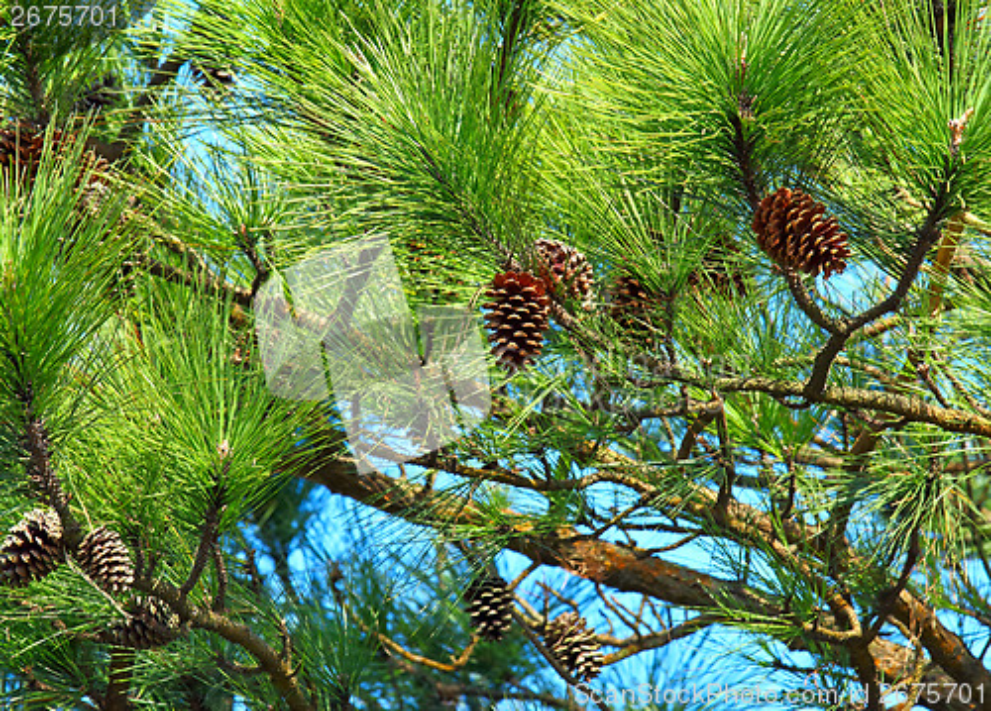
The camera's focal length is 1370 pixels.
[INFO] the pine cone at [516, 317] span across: 0.05m
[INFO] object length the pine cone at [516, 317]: 0.09m
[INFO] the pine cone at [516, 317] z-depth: 1.23m
